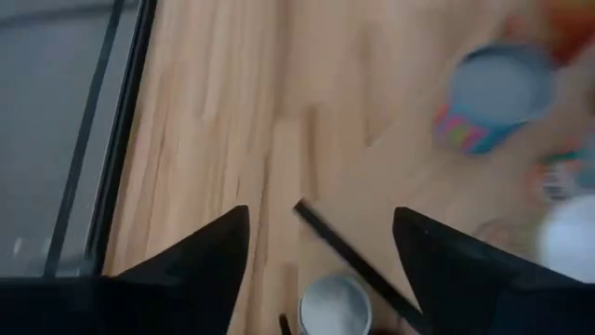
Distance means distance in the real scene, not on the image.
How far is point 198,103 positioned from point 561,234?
19.10 inches

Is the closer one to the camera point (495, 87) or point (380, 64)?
point (495, 87)

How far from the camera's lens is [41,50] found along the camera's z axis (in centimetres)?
60.1

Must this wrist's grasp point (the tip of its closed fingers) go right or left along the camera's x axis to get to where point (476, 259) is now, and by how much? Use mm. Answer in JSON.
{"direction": "right", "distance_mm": 30}

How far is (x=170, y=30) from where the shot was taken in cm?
56.6

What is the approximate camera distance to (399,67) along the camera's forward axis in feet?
1.498

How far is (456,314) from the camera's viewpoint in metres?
0.072

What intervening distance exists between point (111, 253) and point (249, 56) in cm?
38.1

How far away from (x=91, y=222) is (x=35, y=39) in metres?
0.446

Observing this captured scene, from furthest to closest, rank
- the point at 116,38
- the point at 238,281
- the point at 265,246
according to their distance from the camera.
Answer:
1. the point at 116,38
2. the point at 265,246
3. the point at 238,281

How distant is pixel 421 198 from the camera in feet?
0.832

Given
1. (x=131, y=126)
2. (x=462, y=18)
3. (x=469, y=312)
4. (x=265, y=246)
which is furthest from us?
(x=131, y=126)

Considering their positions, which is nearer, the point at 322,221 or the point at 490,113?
the point at 490,113

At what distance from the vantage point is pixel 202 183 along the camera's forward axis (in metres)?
0.456

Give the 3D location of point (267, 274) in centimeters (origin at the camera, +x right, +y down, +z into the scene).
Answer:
(-4.3, 13.8, 40.0)

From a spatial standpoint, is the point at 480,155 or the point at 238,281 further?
the point at 480,155

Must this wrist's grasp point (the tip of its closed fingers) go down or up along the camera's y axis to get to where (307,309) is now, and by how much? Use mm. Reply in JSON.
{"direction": "down", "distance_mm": 117}

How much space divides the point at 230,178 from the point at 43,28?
553 mm

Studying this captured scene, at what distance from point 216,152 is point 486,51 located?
371 mm

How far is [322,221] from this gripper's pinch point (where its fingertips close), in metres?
0.153

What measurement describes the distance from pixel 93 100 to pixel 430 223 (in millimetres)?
621

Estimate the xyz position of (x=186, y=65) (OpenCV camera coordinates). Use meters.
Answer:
(-0.201, -0.186, 0.533)

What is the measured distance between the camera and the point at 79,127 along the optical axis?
52.2cm

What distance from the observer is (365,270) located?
0.807 ft

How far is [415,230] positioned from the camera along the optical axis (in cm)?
9.0

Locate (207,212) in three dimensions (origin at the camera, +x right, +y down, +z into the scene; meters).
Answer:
(-0.134, 0.062, 0.441)

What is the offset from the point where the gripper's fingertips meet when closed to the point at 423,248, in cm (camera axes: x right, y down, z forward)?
(2.5, 0.3, -2.4)
